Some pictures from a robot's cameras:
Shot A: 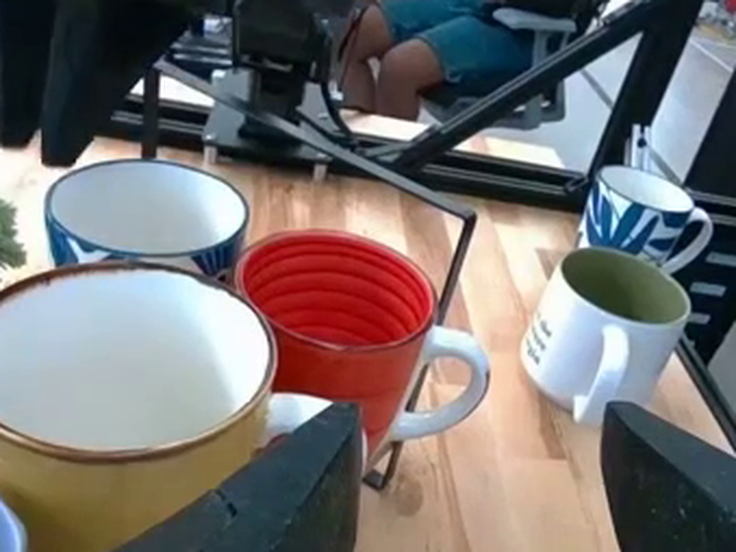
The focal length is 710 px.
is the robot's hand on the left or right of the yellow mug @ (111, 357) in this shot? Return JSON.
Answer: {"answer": "right"}
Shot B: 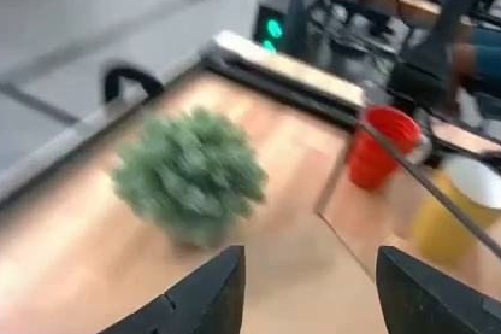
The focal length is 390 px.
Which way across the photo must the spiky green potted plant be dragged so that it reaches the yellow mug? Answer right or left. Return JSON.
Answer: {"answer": "right"}
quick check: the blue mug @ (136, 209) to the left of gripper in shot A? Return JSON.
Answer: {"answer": true}
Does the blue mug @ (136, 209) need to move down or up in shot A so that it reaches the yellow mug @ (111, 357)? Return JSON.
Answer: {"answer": "down"}
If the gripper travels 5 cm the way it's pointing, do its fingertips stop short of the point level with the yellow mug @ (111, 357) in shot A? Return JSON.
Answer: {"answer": true}
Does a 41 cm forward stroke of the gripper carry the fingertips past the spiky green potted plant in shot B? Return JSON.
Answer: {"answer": true}
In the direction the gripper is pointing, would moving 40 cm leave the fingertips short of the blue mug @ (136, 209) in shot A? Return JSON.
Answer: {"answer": false}
